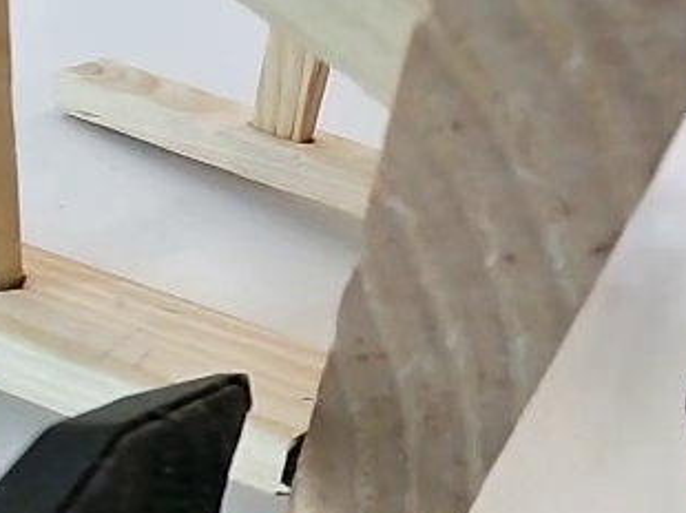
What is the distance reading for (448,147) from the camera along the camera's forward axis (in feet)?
0.24

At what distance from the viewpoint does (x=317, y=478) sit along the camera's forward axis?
0.10 metres

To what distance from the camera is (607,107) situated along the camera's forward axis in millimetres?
64

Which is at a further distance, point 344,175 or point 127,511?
point 344,175

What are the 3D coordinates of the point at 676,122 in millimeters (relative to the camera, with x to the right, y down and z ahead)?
(32, -13, 62)

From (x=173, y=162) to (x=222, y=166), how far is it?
0.03 metres

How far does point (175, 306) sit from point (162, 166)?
172mm

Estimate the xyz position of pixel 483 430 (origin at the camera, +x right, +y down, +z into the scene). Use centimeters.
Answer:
(1.8, 2.2, 8.1)

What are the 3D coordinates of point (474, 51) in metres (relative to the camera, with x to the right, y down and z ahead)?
(0.013, -0.020, 0.068)

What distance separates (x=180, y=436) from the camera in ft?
0.26

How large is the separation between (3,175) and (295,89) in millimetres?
157

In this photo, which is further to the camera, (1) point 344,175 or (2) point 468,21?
(1) point 344,175

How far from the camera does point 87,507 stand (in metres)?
0.06

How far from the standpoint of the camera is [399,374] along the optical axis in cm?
8.9

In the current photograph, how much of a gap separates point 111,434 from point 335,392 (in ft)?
0.10

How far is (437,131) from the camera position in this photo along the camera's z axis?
0.07 meters

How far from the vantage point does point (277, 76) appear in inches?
12.04

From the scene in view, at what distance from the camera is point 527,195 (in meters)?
0.07

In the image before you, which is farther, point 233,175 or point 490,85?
point 233,175

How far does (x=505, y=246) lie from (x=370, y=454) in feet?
0.13
